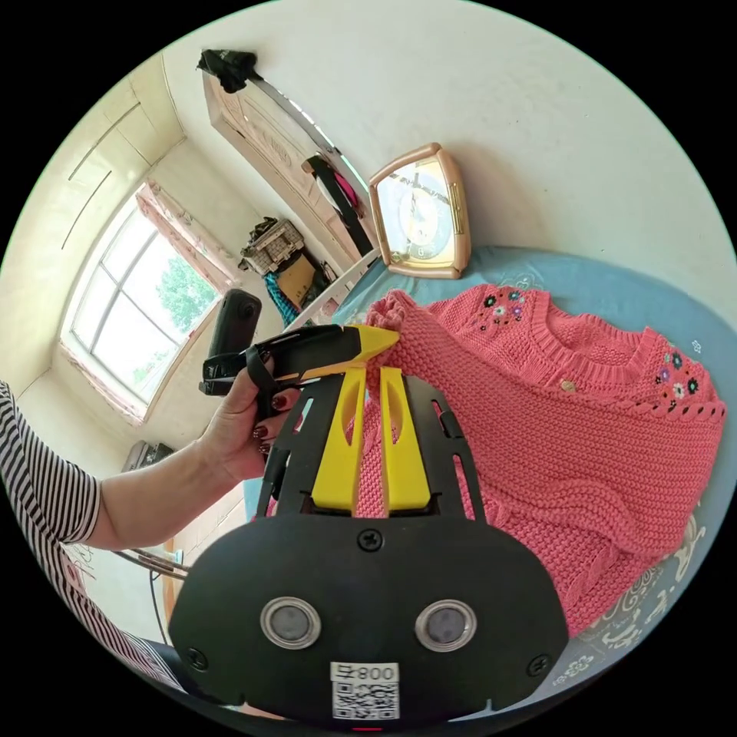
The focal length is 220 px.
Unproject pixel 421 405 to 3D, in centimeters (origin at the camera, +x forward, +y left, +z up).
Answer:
(9.3, -2.2, -1.3)

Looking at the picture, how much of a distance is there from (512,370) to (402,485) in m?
0.27

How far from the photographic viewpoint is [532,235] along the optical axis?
1.142 feet

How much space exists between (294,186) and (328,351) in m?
1.73

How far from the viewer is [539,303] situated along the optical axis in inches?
10.90

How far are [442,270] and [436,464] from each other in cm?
54.2

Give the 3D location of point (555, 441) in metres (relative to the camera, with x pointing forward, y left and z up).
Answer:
(0.165, -0.187, -0.067)

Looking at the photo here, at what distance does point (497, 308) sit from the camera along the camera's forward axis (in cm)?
32.6

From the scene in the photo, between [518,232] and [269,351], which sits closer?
[269,351]

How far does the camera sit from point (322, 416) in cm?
8.7

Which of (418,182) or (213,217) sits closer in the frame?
(418,182)

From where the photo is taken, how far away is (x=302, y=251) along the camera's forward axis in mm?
1789

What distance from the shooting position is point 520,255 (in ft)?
1.25

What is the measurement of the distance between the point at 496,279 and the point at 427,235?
241 mm

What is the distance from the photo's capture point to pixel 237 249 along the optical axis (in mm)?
1904

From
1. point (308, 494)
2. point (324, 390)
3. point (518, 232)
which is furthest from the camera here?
point (518, 232)

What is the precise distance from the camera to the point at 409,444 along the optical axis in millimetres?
77

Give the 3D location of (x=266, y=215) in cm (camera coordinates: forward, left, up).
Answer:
(171.9, 109.3, 165.4)

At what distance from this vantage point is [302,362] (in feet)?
0.41

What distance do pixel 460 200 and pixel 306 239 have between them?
1.69 metres

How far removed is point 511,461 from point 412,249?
0.62m

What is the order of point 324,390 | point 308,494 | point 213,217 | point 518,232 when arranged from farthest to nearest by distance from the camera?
point 213,217, point 518,232, point 324,390, point 308,494

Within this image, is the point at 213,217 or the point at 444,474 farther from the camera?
the point at 213,217
